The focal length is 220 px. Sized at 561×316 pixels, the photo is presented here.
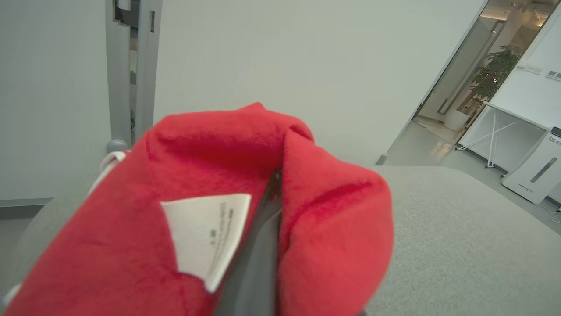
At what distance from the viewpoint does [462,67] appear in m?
3.497

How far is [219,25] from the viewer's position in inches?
16.90

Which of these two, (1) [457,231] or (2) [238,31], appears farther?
(2) [238,31]

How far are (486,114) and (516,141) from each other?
20.22 inches

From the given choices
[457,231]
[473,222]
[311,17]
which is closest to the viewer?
[457,231]

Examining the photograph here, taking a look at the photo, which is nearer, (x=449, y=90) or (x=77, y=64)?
(x=77, y=64)

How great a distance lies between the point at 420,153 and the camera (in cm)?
241.7

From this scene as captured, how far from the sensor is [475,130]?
2.985m

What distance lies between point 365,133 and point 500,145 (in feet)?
10.312

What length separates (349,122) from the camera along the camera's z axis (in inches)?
30.58

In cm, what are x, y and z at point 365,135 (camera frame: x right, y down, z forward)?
(34.1, -8.8, 86.8)

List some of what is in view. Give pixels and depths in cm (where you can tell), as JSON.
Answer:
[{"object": "seat", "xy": [459, 228], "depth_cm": 35.3}, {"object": "white appliance", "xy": [532, 171]}]

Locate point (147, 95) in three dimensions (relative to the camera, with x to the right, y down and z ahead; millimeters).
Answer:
(-281, -131, 447)

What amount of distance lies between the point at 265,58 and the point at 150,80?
0.256 metres

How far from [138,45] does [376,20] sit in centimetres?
58.4

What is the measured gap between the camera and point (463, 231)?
34.7 cm

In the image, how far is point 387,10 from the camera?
0.575 meters

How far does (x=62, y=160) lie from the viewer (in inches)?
17.18
